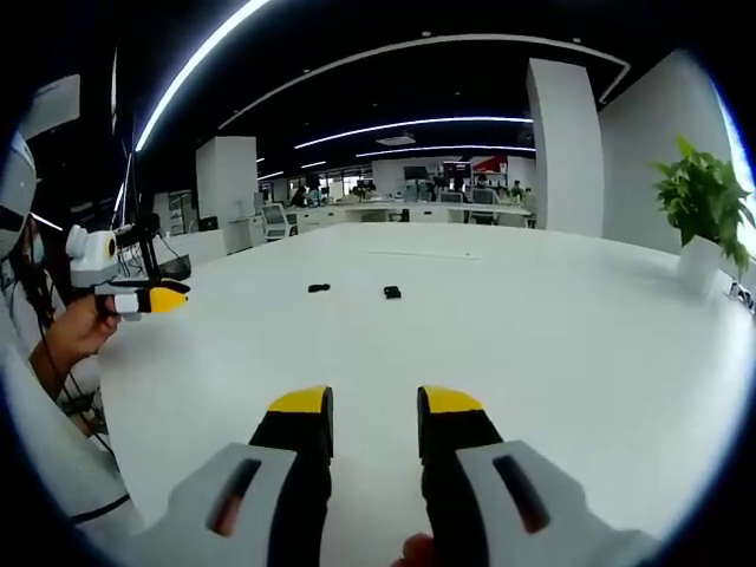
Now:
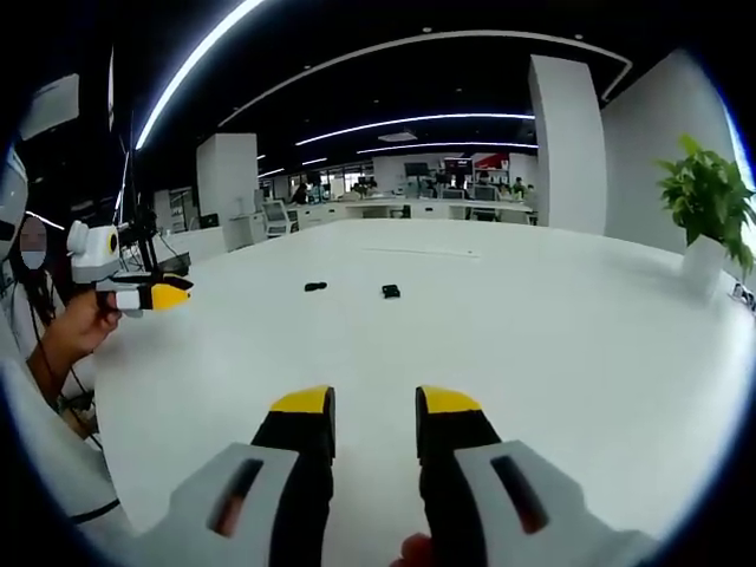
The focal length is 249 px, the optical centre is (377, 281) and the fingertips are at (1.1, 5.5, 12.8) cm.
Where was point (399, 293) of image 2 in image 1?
[400, 294]
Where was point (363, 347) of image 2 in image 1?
[365, 346]
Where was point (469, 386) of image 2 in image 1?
[470, 387]
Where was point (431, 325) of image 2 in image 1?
[431, 325]
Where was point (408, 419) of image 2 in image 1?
[408, 420]
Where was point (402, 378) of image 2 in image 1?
[402, 379]
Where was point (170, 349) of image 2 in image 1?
[169, 351]
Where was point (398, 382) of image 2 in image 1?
[398, 383]
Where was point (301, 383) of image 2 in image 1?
[300, 383]
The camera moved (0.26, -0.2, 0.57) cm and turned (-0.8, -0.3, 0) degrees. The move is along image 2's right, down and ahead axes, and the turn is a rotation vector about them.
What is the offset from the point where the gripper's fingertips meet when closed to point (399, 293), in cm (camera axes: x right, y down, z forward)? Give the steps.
In image 1: (400, 294)
Lens distortion: small
With the camera's turn undone = (400, 294) rotated by (0.8, 0.3, 0) degrees = (401, 291)
Disparity in x = 401 - 399 = 2 px, too small to triangulate
Depth by eye ≈ 30.8 cm
Right of the camera = (x - centre x) · depth / focal length = (399 - 377) · 30.8 / 249 = 2.7 cm
Down from the camera = (y - centre y) · depth / focal length = (293 - 281) · 30.8 / 249 = 1.5 cm
Offset = (right, down, depth) - fingertips = (2.7, 1.5, 30.8) - (1.1, 5.5, 12.8) = (1.6, -4.0, 18.0) cm
If I closed now, would that point be between the fingertips? no
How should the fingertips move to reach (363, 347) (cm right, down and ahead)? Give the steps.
In image 1: (365, 346)
Lens distortion: small
With the camera's turn undone = (365, 346) rotated by (0.8, 0.3, 0) degrees = (366, 342)
Disparity in y = 342 - 347 = -5 px, too small to triangulate
Depth by eye ≈ 21.6 cm
Right of the camera ≈ -1.3 cm
Down from the camera ≈ 6.0 cm
Offset = (right, down, depth) - fingertips = (-1.3, 6.0, 21.6) - (1.1, 5.5, 12.8) = (-2.4, 0.5, 8.8) cm
If I closed now, would that point be between the fingertips? no
